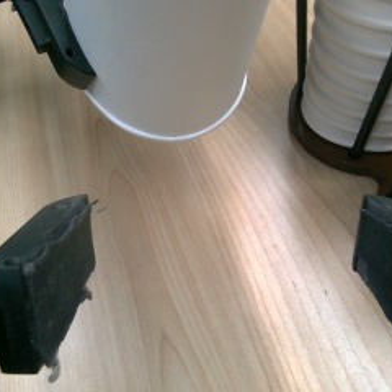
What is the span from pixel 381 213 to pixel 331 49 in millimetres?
134

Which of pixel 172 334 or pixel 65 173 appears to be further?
pixel 65 173

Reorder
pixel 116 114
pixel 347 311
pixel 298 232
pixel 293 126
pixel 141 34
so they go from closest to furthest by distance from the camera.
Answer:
pixel 141 34 < pixel 116 114 < pixel 347 311 < pixel 298 232 < pixel 293 126

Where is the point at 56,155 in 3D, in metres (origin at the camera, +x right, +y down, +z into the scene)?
(-0.112, -0.032, 0.283)

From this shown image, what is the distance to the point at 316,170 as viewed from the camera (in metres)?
0.239

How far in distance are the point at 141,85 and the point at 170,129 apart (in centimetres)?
2.9

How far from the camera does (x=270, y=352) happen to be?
18.7cm

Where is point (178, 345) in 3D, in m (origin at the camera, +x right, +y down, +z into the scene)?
(-0.010, 0.083, 0.196)

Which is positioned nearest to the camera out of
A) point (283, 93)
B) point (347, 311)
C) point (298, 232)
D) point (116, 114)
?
point (116, 114)

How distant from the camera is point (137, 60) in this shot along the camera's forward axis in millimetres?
128

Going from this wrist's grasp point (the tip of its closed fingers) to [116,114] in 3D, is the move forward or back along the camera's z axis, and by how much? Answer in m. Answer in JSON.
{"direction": "forward", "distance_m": 0.051}

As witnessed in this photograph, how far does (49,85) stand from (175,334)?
25.5 centimetres

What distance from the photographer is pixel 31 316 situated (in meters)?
0.065

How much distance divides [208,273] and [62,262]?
0.147m

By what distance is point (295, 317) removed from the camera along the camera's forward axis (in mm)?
194

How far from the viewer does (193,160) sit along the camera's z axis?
0.259m

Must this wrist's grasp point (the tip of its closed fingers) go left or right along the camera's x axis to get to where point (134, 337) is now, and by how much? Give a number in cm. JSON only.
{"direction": "left", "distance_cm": 4.4}

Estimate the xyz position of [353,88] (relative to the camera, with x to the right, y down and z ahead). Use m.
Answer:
(0.086, -0.058, 0.192)

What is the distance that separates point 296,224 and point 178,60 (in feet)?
0.440

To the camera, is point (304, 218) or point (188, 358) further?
point (304, 218)

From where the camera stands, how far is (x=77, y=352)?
0.666 ft

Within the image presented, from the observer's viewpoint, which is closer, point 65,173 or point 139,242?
point 139,242

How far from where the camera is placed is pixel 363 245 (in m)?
0.092

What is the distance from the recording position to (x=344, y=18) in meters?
0.170

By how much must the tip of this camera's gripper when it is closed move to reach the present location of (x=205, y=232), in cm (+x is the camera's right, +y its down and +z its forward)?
(-0.3, 1.5, 11.7)

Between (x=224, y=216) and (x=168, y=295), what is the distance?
61 mm

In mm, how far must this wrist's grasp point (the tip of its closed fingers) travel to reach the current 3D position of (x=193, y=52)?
61
